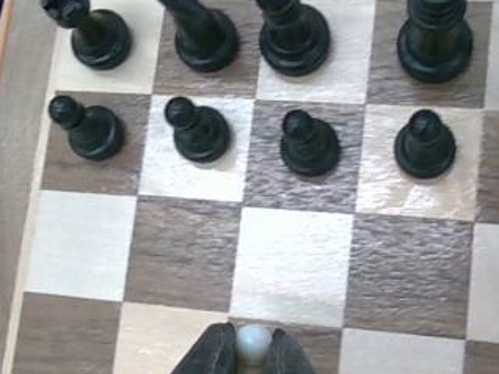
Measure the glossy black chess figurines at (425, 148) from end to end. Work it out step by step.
Real size ≈ 1.6 cm
Opposite edges: (407, 174), (444, 123)
Size in the image = √((444 − 407)² + (174 − 123)²) = 63 px
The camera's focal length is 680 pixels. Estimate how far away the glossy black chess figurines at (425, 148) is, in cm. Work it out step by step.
Depth = focal length × real size / size in the image = 680 × 1.6 / 63 = 17.3 cm
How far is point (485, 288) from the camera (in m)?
0.168
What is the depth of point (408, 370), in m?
0.169
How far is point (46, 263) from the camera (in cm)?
19.3
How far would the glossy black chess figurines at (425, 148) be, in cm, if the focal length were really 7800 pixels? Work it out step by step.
Depth = focal length × real size / size in the image = 7800 × 1.6 / 63 = 198.1 cm
